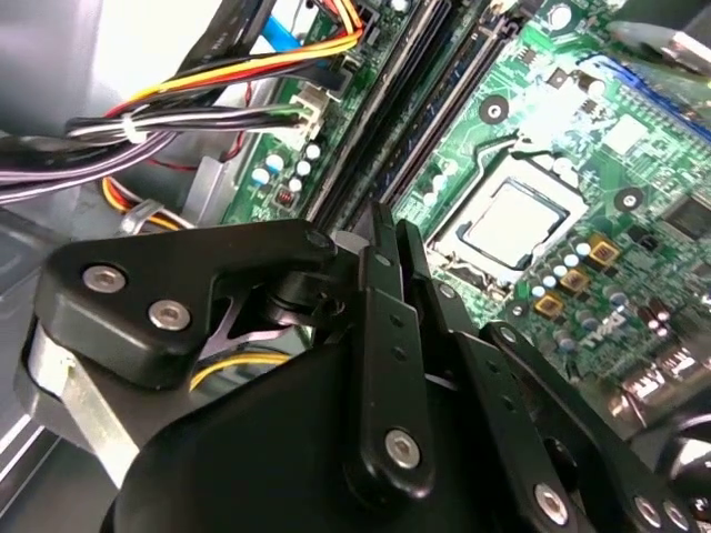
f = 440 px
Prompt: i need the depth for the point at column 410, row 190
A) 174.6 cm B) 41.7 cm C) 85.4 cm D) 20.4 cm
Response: D

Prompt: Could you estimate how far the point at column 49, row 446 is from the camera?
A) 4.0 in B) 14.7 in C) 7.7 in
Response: C

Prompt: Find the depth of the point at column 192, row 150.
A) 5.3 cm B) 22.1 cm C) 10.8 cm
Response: B

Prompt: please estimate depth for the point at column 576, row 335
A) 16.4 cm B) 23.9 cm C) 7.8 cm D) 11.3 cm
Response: B

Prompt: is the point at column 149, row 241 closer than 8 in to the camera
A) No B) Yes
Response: B

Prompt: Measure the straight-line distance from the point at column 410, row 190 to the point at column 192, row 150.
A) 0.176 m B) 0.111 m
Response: B

